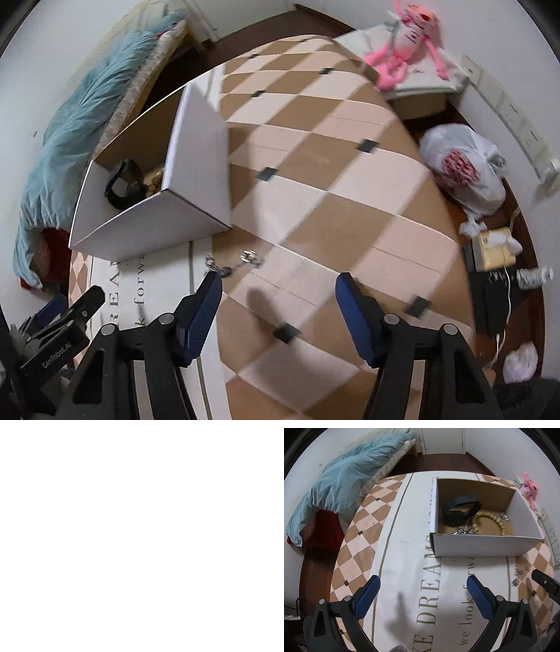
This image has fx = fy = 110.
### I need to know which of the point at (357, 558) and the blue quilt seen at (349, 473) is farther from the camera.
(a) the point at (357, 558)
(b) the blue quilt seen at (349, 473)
(b) the blue quilt seen at (349, 473)

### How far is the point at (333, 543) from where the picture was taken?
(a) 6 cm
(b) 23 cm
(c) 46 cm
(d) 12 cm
(c) 46 cm

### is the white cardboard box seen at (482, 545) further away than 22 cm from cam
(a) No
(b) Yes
(a) No

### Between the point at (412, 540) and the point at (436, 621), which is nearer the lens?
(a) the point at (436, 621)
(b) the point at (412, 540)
(a) the point at (436, 621)

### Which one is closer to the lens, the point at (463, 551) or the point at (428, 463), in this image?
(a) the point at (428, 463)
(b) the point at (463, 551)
(b) the point at (463, 551)

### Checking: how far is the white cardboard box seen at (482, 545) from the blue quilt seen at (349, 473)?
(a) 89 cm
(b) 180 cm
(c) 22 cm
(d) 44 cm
(d) 44 cm

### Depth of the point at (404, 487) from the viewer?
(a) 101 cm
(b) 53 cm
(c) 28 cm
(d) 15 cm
(c) 28 cm

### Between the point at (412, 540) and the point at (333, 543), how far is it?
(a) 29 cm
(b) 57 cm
(b) 57 cm

